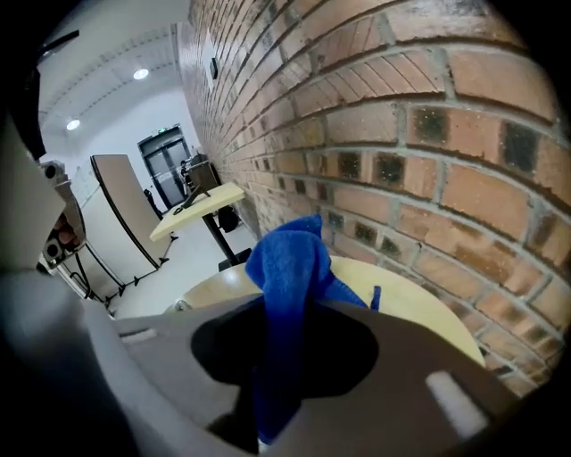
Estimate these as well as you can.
Question: Would pixel [280, 127] be farther from the viewpoint than pixel [288, 112]? Reply YES or NO.
Answer: YES

Question: In this image, which is closer: pixel [384, 234] or pixel [177, 264]?
Answer: Pixel [384, 234]

Question: Going by depth from the camera, is pixel [363, 114] the nearer one relative to pixel [207, 214]? Reply YES or NO.
Answer: YES

Question: From where this photo was taken, how far away is pixel [273, 133]?
Answer: 32.3 centimeters

Question: Find the real distance, not the image one, between pixel [384, 234] and pixel [177, 264].
Answer: 229.0 centimeters

Question: Could you tell me how far apart pixel [273, 133] and pixel [363, 114] really are?
Answer: 25.8 centimeters

Question: I want to know how far pixel [288, 112] is from pixel [280, 127].
Answer: 5.0 centimeters

